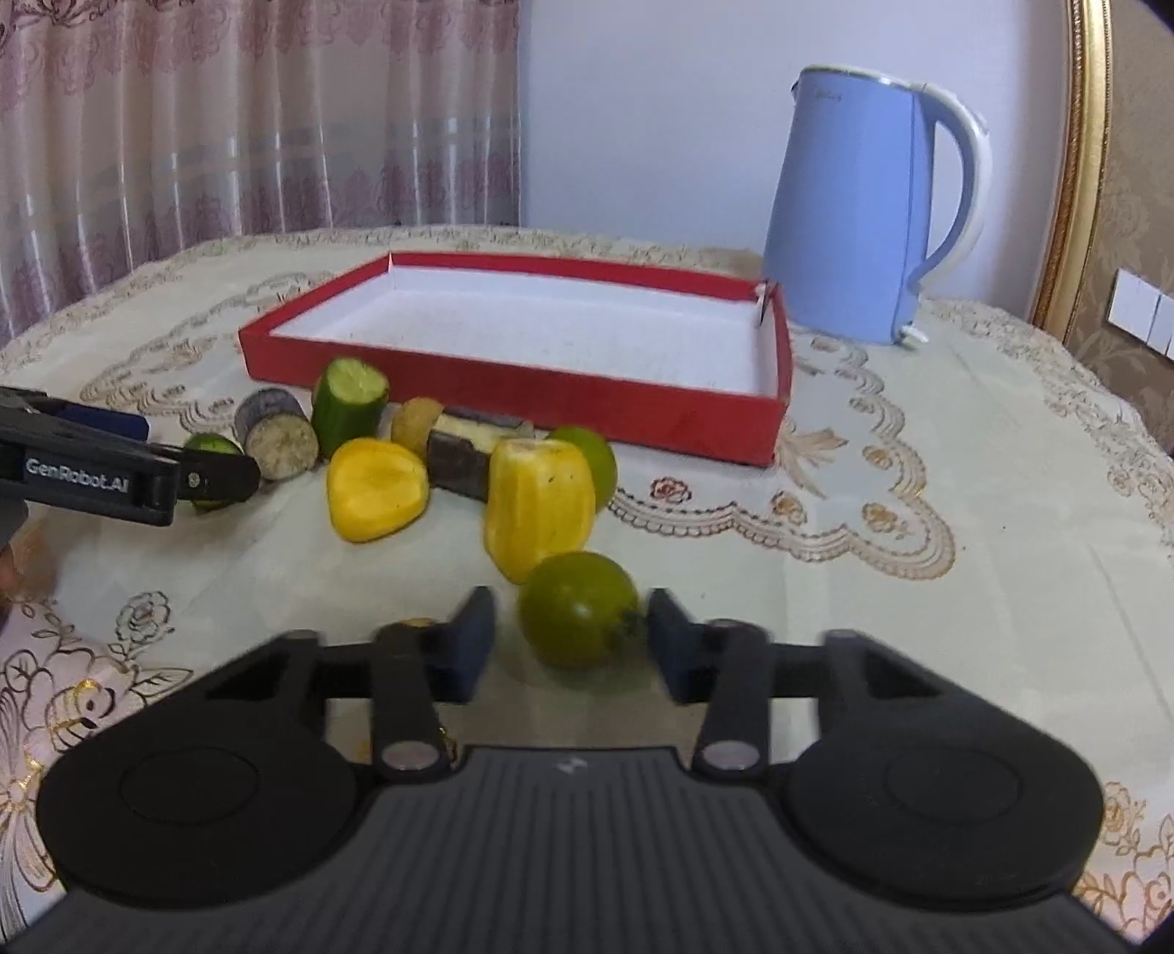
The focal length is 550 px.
[request] If the aim is to nudge the blue electric kettle so it ends up further from the round green fruit seen at (580, 617), should the gripper contact the blue electric kettle on its left or right side from the camera's perspective?
Options: right | left
[reply] left
[request] Would a rightward swipe starting at the round green fruit seen at (580, 617), as seen by the camera, head toward the blue electric kettle?
Options: no | yes
[reply] yes
[request] With y pointing up, when moving the mouse from the blue electric kettle to the round green fruit seen at (580, 617), is the vertical offset negative or positive?
Options: positive | negative
[reply] negative
[request] Looking from the bottom of the picture upward, is the blue electric kettle seen earlier than the round green fruit seen at (580, 617)?
Options: yes | no
[reply] no
[request] Rebuilding this photo as paper cutout layers, should the blue electric kettle be placed behind the round green fruit seen at (580, 617)?
Options: yes | no
[reply] yes
